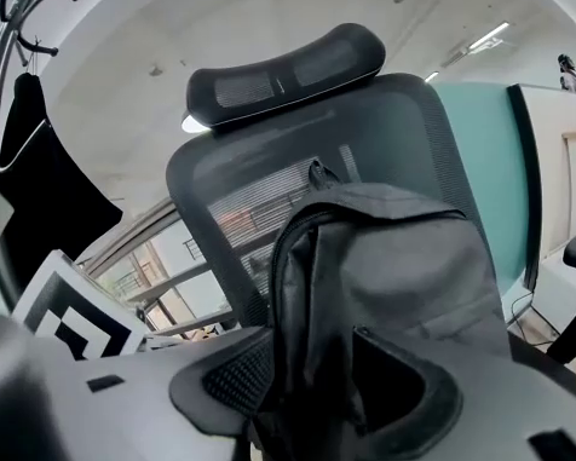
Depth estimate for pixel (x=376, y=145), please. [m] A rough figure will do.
0.26 meters, roughly.
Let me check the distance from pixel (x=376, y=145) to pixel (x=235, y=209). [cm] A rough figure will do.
Looks like 25 centimeters.
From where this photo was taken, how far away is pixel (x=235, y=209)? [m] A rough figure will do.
I'd say 0.28 meters.
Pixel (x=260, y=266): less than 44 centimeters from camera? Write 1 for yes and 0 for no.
1
